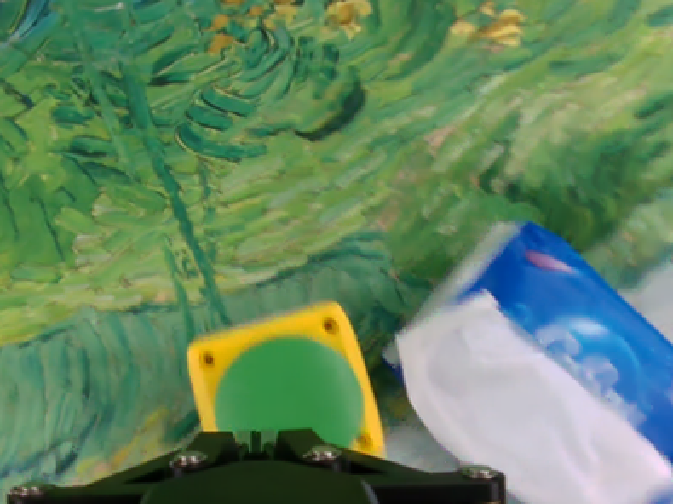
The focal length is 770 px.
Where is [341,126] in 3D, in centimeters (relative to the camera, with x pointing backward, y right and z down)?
(-38.9, 0.3, -6.3)

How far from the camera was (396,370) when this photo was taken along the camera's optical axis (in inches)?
14.79

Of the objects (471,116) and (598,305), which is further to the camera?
(471,116)

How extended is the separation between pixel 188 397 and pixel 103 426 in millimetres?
45

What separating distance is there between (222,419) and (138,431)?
9.4 cm

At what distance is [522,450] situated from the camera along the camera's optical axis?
13.79 inches

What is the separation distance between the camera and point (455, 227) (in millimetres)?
394

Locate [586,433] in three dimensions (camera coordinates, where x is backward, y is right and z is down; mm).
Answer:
(-352, 109, 80)

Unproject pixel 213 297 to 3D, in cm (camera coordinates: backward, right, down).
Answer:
(-38.2, -6.1, 2.3)

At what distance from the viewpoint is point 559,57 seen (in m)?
0.40

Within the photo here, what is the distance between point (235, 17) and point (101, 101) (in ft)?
0.26

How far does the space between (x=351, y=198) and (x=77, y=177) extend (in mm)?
138

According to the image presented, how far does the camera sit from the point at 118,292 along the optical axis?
37.7 centimetres

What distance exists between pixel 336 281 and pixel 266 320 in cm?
6.9

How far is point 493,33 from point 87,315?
0.25 metres

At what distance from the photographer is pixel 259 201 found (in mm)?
385

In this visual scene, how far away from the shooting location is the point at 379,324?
0.39 meters

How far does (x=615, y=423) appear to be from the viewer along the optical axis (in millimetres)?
354

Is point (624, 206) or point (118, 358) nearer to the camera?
point (118, 358)

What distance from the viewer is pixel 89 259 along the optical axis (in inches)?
14.77

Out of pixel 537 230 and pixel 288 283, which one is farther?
pixel 288 283
